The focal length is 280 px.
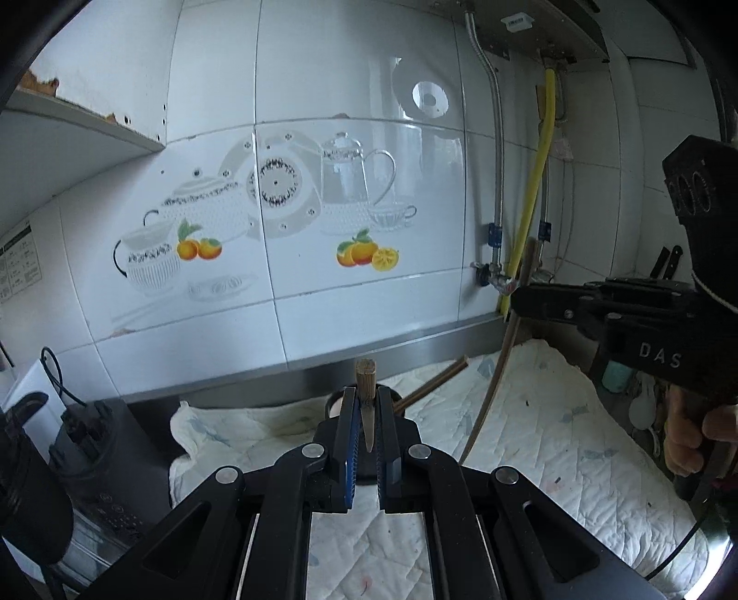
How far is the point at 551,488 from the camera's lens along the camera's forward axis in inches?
11.64

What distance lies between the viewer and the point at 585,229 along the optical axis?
490mm

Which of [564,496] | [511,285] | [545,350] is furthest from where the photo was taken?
[545,350]

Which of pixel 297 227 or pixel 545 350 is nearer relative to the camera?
pixel 297 227

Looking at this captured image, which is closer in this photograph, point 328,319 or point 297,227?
point 297,227

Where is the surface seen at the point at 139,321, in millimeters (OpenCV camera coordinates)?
(-339, 0, 316)

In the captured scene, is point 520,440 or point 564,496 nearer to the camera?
point 564,496

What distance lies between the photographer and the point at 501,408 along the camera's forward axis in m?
0.462

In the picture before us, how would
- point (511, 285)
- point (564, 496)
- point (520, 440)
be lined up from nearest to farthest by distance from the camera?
point (564, 496) → point (520, 440) → point (511, 285)

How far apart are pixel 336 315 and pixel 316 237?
0.127 m

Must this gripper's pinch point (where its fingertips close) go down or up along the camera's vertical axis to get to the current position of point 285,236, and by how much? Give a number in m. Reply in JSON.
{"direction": "up", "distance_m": 0.148}

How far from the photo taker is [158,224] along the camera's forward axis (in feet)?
0.920

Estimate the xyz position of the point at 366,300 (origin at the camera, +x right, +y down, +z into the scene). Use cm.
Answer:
(-0.4, -3.2, 44.7)

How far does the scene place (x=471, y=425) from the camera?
43.5 centimetres

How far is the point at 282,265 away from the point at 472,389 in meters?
0.404

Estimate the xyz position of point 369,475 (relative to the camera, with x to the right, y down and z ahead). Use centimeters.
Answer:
(0.0, 20.9, 34.4)

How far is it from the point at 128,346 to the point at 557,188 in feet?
2.975

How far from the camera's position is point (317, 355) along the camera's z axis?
17.83 inches

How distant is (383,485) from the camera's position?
0.235ft

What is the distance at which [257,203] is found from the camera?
0.326 meters

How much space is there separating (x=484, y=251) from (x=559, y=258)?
0.907 ft

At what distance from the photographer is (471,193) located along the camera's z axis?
433mm

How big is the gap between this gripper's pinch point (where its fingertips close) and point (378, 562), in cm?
27.5

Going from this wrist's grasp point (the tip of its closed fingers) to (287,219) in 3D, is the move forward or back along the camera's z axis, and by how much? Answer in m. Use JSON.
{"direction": "forward", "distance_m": 0.220}

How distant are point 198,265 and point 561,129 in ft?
2.444

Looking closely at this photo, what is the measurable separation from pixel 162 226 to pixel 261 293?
0.175 meters

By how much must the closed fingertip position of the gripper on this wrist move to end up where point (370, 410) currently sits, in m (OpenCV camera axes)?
(0.001, 0.004, -0.011)
